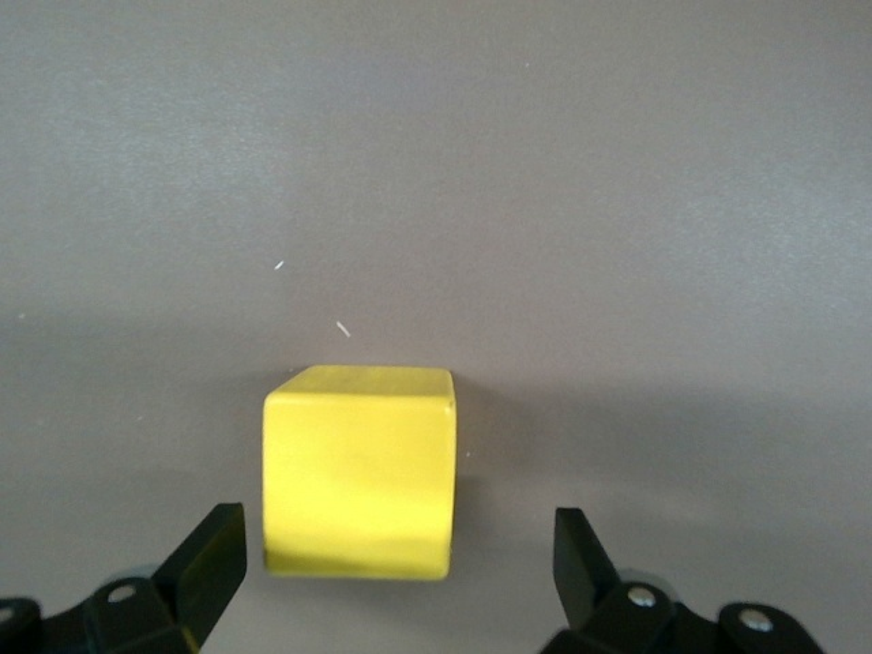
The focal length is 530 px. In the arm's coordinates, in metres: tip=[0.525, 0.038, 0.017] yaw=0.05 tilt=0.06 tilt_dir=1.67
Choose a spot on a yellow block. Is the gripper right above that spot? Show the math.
Yellow block: pixel (359, 436)
Where the gripper would land: (404, 521)
Error right in the picture ~ -0.009 m
Error up in the picture ~ 0.034 m
Picture right, in the arm's axes = (cos(yaw), sin(yaw)) = (cos(0.05), sin(0.05)) = (0.999, 0.050)
Picture up, in the arm's axes = (-sin(yaw), cos(yaw)) = (-0.050, 0.999)
Move = error right * picture right + error up * picture up = -0.009 * (0.999, 0.050) + 0.034 * (-0.050, 0.999) = (-0.011, 0.034) m
New position = tip + move = (0.525, 0.038) + (-0.011, 0.034) = (0.514, 0.072) m
Length of the move = sqrt((-0.011)**2 + 0.034**2) = 0.036 m
Lined up (within 0.02 m)? 0.036 >= 0.02, so no
